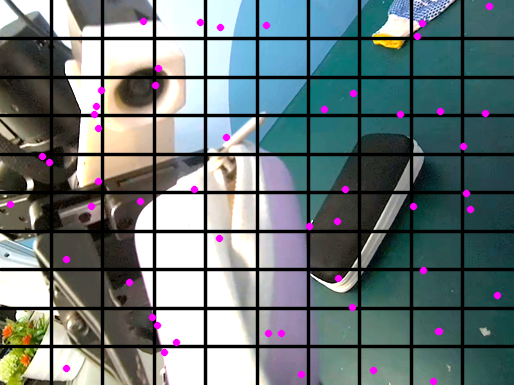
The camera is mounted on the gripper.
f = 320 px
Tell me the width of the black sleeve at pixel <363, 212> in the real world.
7.7 cm
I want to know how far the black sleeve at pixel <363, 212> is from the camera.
34.2 cm
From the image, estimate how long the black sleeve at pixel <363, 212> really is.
17.6 cm
